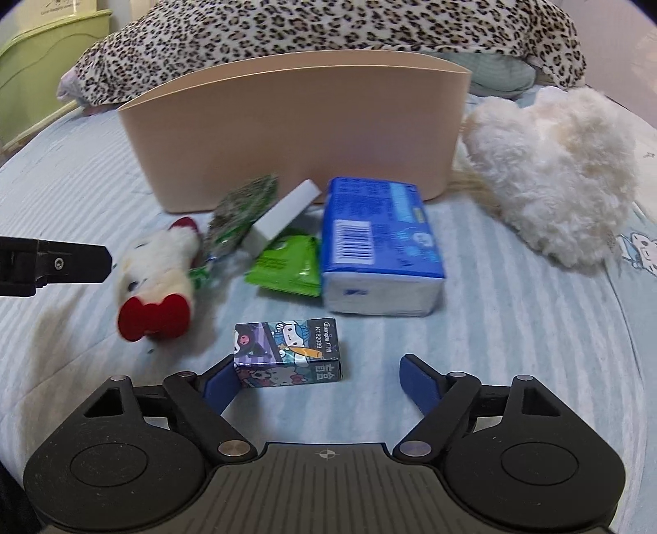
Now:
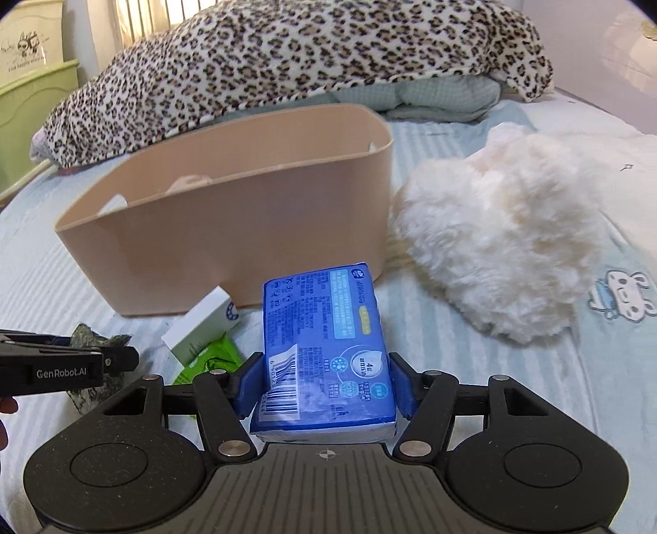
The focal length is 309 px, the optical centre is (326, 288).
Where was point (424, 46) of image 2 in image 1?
[470, 23]
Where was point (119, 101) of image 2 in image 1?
[161, 42]
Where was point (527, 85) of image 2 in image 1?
[561, 74]
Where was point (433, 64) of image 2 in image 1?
[477, 40]
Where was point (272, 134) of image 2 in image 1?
hidden
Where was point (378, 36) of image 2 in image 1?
[428, 8]
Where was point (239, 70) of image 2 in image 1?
[290, 21]
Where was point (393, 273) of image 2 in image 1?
[455, 193]
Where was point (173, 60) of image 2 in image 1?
[222, 7]
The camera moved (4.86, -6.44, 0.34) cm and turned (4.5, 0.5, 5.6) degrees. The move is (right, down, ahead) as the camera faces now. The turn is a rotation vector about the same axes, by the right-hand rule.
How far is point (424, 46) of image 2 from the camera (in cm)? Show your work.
In image 1: (470, 23)
Lens distortion: too large to triangulate
Depth ≈ 45.1 cm
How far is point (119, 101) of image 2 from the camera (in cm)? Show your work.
In image 1: (161, 42)
Lens distortion: too large to triangulate
Depth ≈ 56.8 cm
